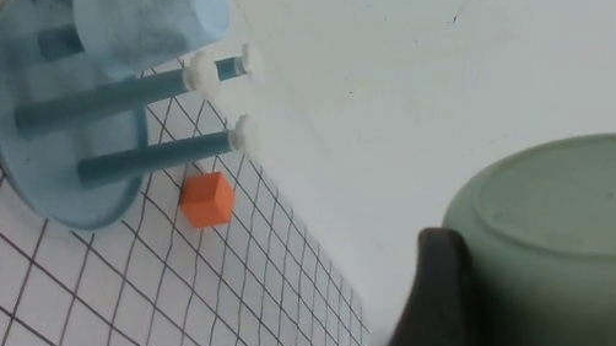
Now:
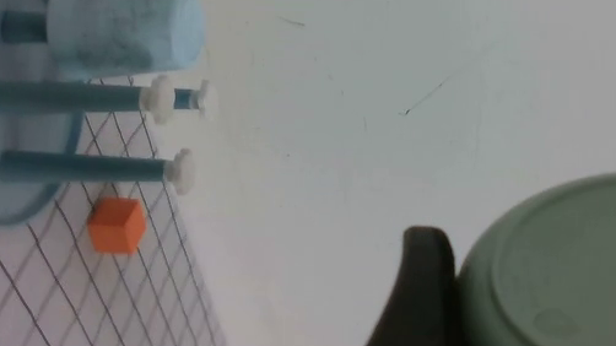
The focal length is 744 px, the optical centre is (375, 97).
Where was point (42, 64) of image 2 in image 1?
[90, 71]
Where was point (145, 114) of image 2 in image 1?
[203, 90]
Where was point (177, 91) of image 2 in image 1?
[218, 63]
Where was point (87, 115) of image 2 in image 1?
[149, 107]
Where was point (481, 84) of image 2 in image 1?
out of view
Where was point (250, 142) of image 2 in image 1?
[308, 91]
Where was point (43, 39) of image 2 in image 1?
[81, 49]
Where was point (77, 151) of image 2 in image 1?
[150, 142]
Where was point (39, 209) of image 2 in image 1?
[129, 204]
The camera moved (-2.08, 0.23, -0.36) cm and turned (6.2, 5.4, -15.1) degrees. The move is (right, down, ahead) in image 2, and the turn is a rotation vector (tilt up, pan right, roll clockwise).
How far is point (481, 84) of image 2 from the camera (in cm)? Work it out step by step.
Same point in image 1: out of view, so can't triangulate
Estimated depth ≈ 70.3 cm
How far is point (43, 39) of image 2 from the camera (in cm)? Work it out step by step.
Same point in image 1: (81, 49)
Lens distortion: small
Without the rotation = (81, 49) rotated by (-6.2, -5.4, 15.1) degrees = (13, 41)
Parallax in x = 13 - 43 = -30 px
Pixels from centre = 13 - 375 = -362 px
Depth = (focal length × move right - pixels from centre × move ahead) / parallax = (744 × (-2.08) - (-362) × (-0.36)) / (-30) = (-1547.52 - 130.32) / (-30) = -1677.84 / (-30) = 55.9 cm
